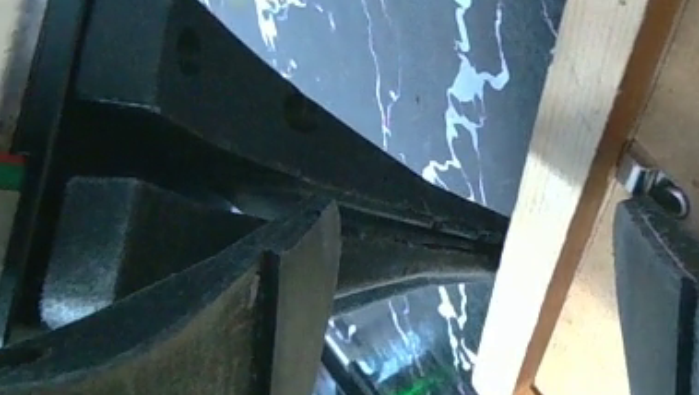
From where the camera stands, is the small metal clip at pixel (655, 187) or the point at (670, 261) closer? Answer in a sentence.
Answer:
The point at (670, 261) is in front.
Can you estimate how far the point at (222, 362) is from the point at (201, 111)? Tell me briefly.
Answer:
Around 2.0 in.
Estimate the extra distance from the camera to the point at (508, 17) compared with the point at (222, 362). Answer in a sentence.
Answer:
My estimate is 3.1 in.
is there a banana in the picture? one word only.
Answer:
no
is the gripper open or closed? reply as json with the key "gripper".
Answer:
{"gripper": "open"}
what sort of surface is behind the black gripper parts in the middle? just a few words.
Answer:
a dark surface with white marble-like veins
